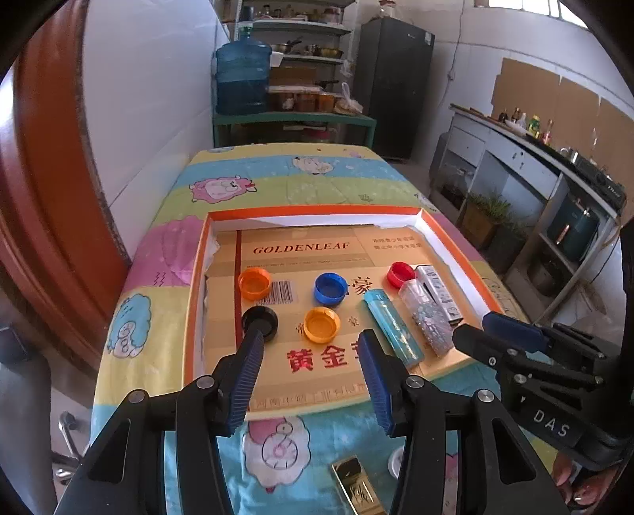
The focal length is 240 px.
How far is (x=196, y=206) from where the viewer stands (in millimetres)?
342

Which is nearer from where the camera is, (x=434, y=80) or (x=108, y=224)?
(x=108, y=224)

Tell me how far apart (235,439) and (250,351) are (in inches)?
3.78

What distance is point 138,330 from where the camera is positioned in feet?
0.605

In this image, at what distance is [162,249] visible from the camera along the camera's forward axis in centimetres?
26.7

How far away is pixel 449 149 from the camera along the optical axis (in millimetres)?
1293

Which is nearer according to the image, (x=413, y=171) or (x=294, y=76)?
(x=294, y=76)

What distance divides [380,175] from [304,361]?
44.5 cm

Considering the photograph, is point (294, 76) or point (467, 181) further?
point (467, 181)

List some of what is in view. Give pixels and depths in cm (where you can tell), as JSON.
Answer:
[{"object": "blue cap", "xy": [331, 289], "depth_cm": 23.3}, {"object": "gold lighter", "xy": [359, 489]}, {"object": "orange-rimmed cardboard tray", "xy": [200, 277], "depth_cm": 21.6}, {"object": "counter", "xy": [535, 166]}, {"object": "yellow-orange cap", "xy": [322, 324], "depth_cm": 20.8}, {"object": "teal lighter", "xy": [390, 325], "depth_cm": 20.4}]

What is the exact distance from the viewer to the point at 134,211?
0.862 feet

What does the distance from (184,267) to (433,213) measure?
40.8cm

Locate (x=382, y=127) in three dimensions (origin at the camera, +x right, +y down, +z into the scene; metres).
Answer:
(0.651, -1.341, 1.923)

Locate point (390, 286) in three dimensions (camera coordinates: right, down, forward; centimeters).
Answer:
(8.3, 1.5, 25.1)

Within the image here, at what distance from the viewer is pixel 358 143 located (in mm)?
2080

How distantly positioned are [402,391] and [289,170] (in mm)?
462

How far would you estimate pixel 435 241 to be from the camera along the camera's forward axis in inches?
12.13

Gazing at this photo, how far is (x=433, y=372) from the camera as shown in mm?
186
